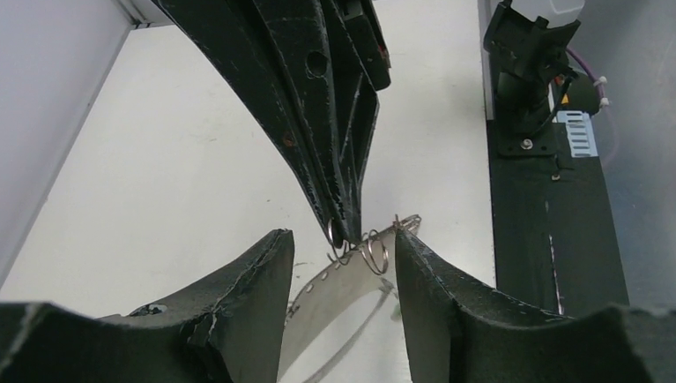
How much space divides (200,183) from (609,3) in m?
0.67

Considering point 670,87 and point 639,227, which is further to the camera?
point 670,87

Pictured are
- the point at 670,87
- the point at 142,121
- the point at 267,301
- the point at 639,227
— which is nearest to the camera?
the point at 267,301

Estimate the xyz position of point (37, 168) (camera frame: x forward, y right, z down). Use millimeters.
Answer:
(642, -502, -38)

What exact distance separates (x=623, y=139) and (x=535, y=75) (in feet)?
0.48

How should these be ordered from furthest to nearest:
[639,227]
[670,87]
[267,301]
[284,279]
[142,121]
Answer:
[142,121], [670,87], [639,227], [284,279], [267,301]

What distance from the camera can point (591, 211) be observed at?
1.414 ft

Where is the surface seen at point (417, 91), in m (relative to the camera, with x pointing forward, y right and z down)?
(0.567, 0.118, -0.149)

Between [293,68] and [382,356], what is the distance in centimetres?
35.5

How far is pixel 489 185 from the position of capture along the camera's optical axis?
47.5 cm

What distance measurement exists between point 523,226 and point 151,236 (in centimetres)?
50.2

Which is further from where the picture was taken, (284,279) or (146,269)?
(146,269)

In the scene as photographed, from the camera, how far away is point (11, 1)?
609 mm

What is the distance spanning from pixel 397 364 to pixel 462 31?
1.632 ft

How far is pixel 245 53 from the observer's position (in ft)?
0.48

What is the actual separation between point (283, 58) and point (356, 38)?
0.149 feet

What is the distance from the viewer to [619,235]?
41.4cm

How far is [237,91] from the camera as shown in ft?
0.51

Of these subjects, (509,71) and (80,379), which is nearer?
(80,379)

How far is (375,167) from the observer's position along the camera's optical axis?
525 mm

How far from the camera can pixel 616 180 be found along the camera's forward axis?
0.44m

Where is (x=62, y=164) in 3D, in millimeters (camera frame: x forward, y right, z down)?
(677, -485, -47)

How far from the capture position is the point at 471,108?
533 millimetres
